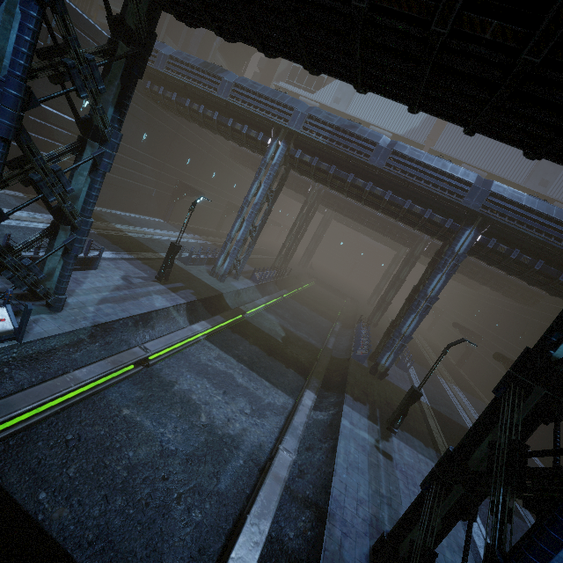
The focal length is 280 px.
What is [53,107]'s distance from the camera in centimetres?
1866

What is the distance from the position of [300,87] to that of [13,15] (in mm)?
45980

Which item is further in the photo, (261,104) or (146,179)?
(146,179)

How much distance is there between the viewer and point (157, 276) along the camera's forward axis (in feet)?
54.7

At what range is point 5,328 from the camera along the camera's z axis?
8062 mm

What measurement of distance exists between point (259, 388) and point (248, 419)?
2333 millimetres

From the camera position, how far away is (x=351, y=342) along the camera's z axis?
80.6ft

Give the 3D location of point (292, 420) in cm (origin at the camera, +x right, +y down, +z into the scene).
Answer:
(45, 571, 1153)

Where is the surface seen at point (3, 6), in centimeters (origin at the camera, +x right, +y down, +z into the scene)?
(-606, -598, 612)

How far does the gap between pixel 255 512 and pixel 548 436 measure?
24.2 meters

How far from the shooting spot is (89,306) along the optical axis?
11414 millimetres

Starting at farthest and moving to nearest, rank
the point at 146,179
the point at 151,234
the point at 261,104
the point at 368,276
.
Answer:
the point at 368,276
the point at 146,179
the point at 151,234
the point at 261,104

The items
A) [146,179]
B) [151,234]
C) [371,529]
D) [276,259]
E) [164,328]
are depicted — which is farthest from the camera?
[276,259]

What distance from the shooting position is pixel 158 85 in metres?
22.5

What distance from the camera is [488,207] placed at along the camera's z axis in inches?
636

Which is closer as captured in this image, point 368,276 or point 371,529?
point 371,529

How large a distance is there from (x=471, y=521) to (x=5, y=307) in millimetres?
13371

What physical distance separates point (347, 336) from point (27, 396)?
23939 millimetres

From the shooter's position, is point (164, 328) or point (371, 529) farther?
point (164, 328)

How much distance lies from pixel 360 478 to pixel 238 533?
492 cm

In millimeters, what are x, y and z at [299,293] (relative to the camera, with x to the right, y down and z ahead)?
(2348, 1546, 36656)

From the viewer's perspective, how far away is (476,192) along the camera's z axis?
16.2 m

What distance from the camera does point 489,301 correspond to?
38.5 meters
